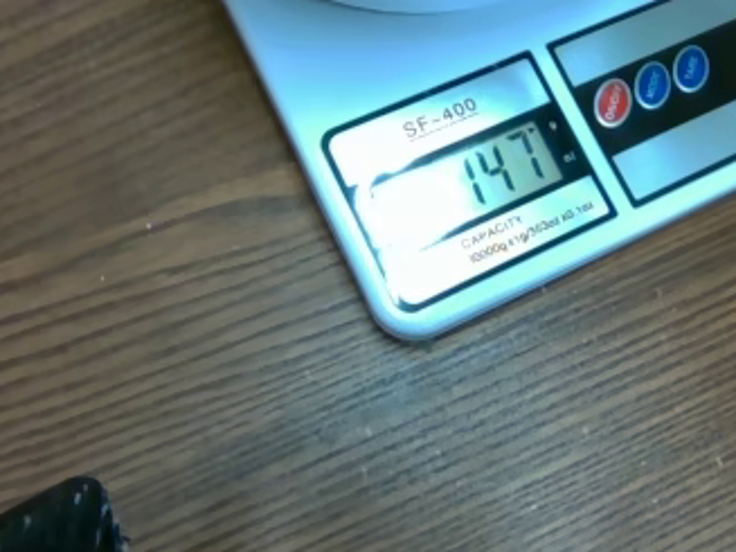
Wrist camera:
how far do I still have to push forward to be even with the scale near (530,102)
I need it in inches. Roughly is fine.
6
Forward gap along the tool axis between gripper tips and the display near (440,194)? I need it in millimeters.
121
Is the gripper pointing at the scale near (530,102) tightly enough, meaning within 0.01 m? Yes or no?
No.
